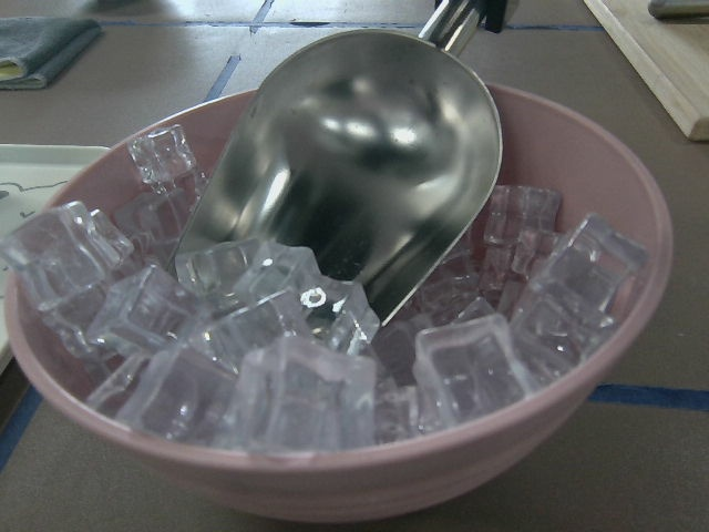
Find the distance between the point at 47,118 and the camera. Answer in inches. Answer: 16.1
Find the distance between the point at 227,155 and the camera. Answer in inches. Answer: 8.0
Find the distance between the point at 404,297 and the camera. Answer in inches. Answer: 7.4
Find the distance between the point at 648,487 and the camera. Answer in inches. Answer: 7.7
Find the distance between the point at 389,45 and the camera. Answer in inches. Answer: 7.9
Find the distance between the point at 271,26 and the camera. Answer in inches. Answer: 20.5
